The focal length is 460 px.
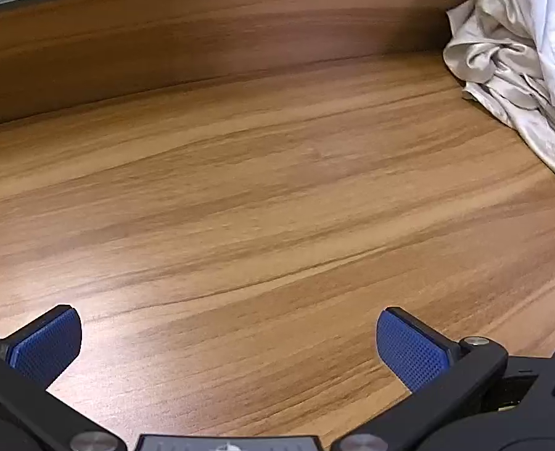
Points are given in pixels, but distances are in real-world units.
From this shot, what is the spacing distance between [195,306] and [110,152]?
17.5cm

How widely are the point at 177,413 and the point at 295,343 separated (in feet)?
0.321

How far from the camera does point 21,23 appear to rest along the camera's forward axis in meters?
0.336

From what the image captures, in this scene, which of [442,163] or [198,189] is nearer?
[198,189]

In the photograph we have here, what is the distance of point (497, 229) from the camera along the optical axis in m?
0.439

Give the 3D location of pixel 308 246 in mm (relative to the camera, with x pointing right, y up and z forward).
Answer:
(26, -17, 383)

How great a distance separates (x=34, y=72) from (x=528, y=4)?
634mm

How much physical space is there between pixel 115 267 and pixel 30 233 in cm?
7.7

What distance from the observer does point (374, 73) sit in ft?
1.941

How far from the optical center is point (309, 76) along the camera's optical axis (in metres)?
0.554

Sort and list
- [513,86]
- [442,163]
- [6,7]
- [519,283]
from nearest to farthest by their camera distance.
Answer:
1. [6,7]
2. [519,283]
3. [442,163]
4. [513,86]

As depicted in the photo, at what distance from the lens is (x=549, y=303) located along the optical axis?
38.8 centimetres

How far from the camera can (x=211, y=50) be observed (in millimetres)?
474

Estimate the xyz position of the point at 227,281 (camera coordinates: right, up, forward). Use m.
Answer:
(-0.038, -0.042, 0.346)

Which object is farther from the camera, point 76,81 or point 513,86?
point 513,86

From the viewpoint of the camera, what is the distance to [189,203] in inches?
15.12

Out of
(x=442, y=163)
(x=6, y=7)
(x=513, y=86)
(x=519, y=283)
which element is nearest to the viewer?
(x=6, y=7)

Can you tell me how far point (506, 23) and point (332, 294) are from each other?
1.689 ft

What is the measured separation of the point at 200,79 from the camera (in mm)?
494

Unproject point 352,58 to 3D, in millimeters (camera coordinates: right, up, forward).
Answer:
(106, 228, 604)

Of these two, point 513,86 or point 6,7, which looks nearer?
point 6,7

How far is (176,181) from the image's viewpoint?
1.298ft

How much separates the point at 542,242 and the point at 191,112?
1.316 feet
